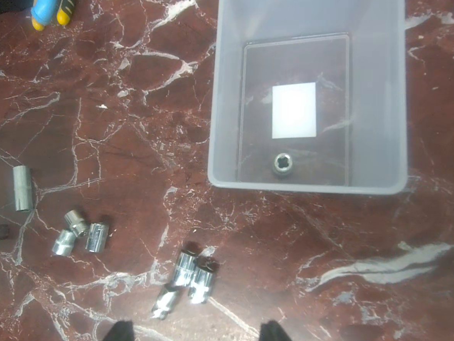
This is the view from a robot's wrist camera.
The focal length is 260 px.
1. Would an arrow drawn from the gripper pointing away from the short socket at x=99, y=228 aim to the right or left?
right
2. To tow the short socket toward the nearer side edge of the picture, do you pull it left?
yes
